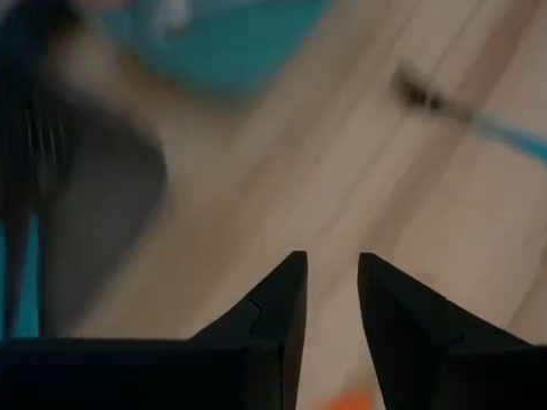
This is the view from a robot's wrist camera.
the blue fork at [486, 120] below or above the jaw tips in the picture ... Above.
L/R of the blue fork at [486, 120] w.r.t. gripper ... Right.
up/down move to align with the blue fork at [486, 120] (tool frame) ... 2 centimeters up.
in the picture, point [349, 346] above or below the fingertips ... Below.
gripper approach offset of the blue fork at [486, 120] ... 21 centimeters.
